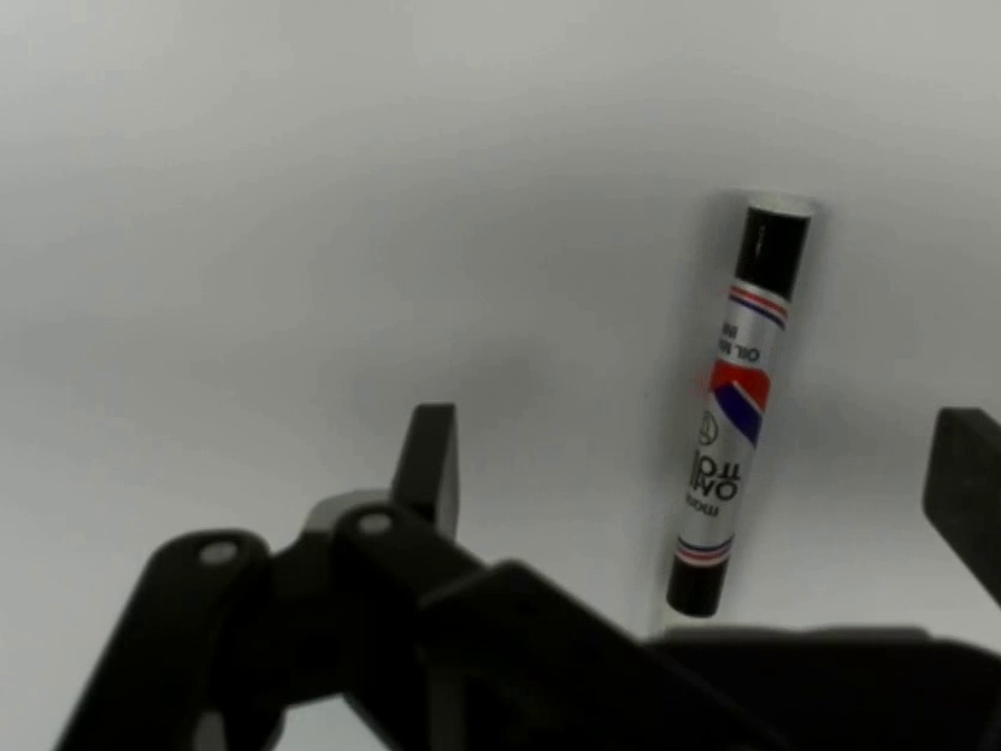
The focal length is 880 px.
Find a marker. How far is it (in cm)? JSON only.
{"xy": [777, 211], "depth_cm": 22.3}
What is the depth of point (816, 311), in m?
0.239
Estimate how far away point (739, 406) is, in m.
0.233
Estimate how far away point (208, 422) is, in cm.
25.6
